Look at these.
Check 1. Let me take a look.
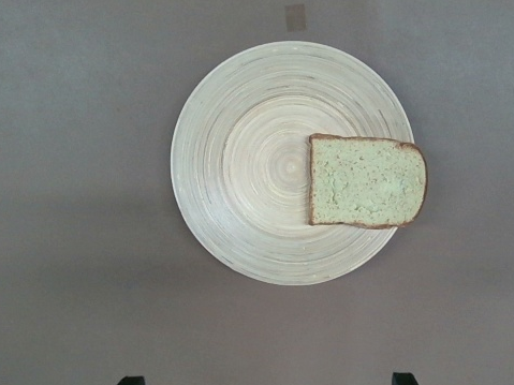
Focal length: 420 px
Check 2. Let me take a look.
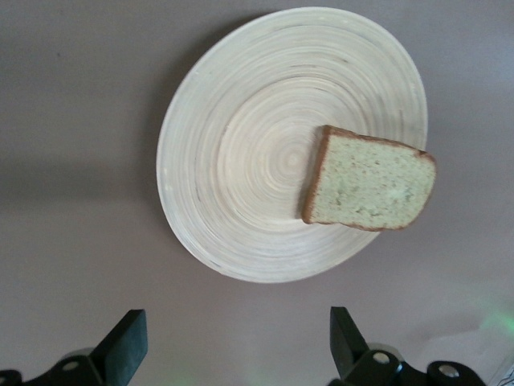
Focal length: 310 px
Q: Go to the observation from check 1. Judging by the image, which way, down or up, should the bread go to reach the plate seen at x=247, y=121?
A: up
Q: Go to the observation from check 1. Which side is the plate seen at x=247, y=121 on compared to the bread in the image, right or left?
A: left
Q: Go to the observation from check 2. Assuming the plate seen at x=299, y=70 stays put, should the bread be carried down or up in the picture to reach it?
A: up
